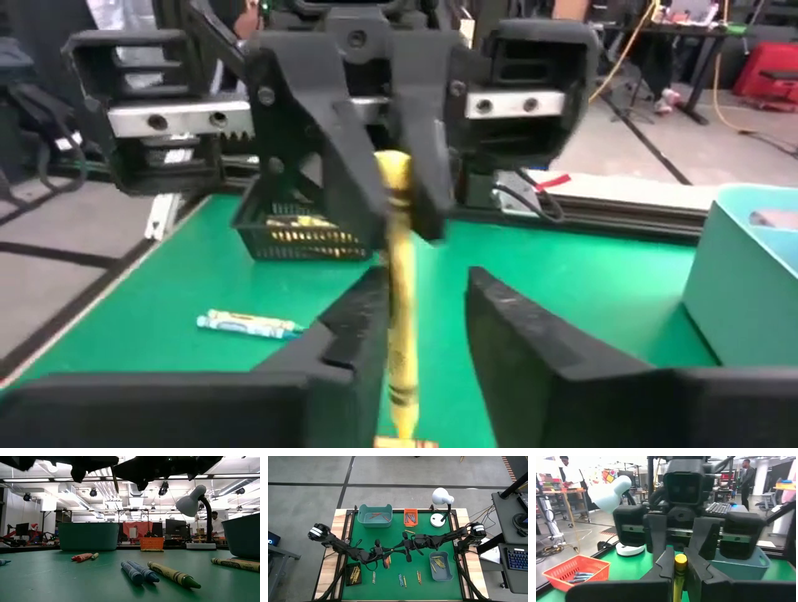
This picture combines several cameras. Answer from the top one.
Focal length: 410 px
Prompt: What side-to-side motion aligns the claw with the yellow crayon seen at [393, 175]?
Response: Left by 1.1 cm.

